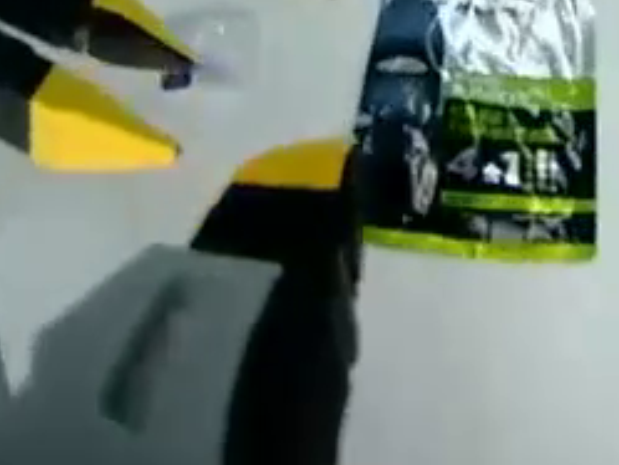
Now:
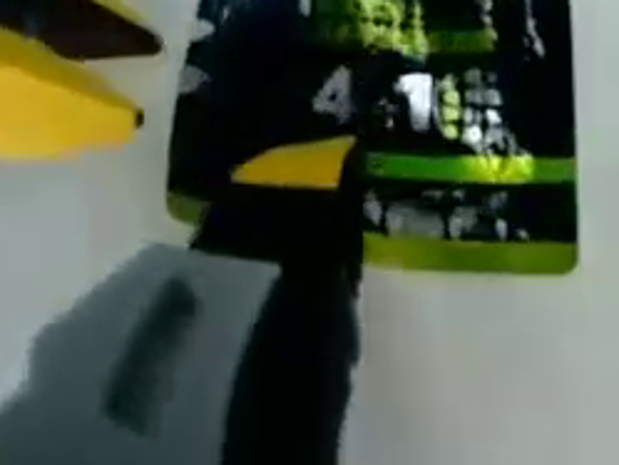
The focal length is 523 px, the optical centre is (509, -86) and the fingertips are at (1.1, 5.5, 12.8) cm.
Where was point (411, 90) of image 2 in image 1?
[508, 160]
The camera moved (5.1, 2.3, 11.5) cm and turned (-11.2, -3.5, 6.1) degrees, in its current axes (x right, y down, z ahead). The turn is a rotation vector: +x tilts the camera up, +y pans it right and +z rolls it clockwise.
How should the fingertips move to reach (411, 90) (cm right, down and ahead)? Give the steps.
Same point in image 1: (508, 160)
Lens distortion: significant, but it mostly cancels in the depth
Without the rotation = (508, 160) rotated by (11.2, 3.5, -6.1) degrees = (558, 42)
Shift in x = 558 − 411 = 147 px
Pixels from centre = 558 − 509 = 49 px
Depth = (focal length × move right − pixels from centre × move ahead) ÷ shift = (523 × 5.1 − 49 × 11.5) ÷ 147 = (2667.3 − 563.5) ÷ 147 = 2103.8 ÷ 147 = 14.3 cm
Right of the camera ≈ -2.9 cm
Down from the camera ≈ 5.1 cm
Offset = (right, down, depth) − fingertips = (-2.9, 5.1, 14.3) − (1.1, 5.5, 12.8) = (-4.0, -0.4, 1.5) cm
Would closing now pinch that exact spot? no
